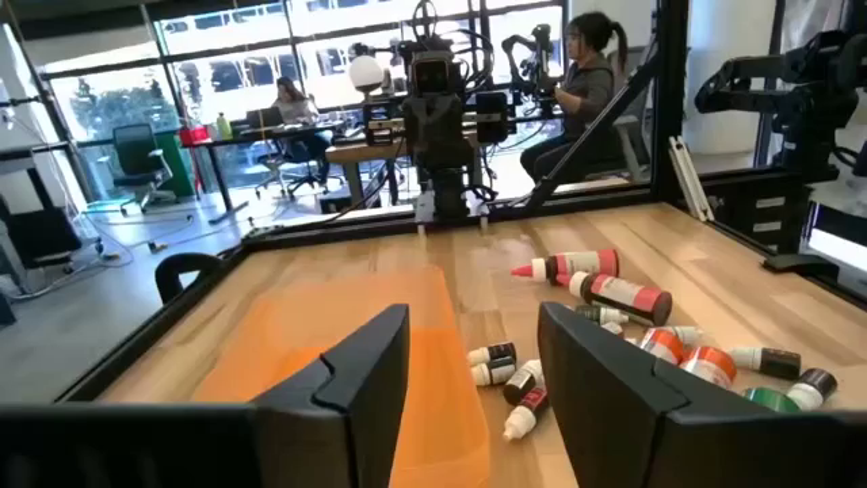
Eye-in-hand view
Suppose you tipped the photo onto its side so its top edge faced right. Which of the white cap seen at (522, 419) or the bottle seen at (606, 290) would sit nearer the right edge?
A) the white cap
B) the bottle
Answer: B)
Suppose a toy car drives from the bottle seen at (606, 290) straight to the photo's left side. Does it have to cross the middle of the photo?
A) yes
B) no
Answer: A)
